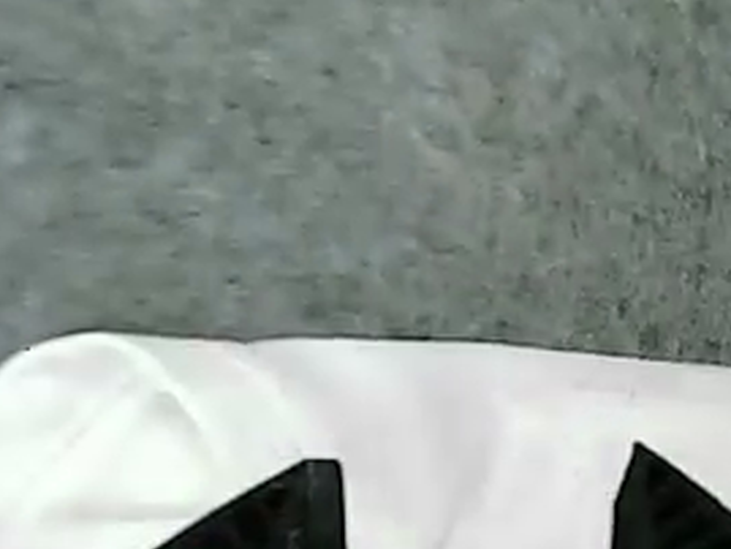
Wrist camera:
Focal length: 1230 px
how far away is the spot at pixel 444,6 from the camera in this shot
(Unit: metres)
Depth: 0.186 metres.

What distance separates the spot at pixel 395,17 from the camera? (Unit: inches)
The camera is 7.2 inches from the spot at pixel 395,17.

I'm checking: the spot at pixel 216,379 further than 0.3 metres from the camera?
Nope

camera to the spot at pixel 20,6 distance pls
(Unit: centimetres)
About 16.9 centimetres from the camera.

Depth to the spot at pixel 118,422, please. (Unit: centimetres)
It's roughly 14.8 centimetres from the lens.

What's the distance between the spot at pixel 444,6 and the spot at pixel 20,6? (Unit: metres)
About 0.061 metres.

